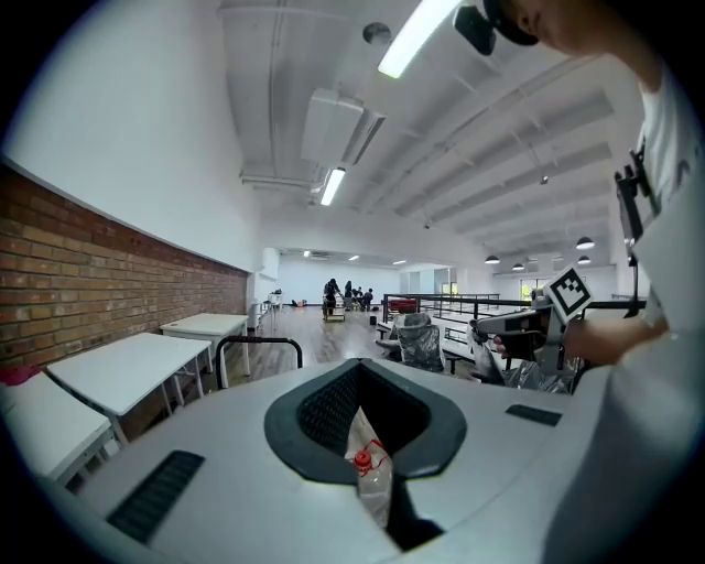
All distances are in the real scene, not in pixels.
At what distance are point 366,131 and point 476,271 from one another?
222.08 inches

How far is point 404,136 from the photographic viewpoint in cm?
203.7

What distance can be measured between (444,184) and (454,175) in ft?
1.041

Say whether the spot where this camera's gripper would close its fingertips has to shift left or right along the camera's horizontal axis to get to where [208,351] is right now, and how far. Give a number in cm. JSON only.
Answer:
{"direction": "left", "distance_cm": 176.6}

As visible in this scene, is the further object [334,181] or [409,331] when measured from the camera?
[334,181]

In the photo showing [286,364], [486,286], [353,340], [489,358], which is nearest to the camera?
[489,358]

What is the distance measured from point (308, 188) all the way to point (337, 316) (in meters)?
4.068

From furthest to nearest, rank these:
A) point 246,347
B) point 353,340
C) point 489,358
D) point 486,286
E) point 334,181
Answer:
point 486,286 → point 353,340 → point 334,181 → point 246,347 → point 489,358

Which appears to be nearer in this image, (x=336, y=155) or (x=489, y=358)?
(x=489, y=358)

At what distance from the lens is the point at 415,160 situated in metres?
2.445

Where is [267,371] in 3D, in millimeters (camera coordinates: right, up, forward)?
(-1128, -1197, 1852)

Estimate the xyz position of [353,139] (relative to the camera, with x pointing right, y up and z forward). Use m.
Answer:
(-0.012, 1.626, 1.583)

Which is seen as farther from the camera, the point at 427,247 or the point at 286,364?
the point at 427,247

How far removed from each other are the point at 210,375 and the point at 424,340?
2.614m

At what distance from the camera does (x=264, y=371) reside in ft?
6.027

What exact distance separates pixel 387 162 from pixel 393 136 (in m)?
0.634

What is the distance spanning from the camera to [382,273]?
5.792 m

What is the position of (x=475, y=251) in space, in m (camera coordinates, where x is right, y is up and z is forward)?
(4.842, 1.125, 5.739)

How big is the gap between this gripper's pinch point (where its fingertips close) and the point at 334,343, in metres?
3.388

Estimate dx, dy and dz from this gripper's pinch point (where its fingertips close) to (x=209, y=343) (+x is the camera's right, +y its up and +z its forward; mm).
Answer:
(-941, -358, 727)

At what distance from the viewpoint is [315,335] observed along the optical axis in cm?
367.7

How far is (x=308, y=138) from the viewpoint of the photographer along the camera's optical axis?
4.778ft

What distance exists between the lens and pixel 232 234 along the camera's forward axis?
214.0 cm

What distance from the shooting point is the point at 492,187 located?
3.041 metres

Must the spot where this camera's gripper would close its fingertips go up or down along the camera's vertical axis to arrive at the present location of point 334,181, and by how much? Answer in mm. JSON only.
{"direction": "up", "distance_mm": 1621}

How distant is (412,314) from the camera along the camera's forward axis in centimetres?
200.8

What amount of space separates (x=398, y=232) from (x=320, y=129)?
12.610 feet
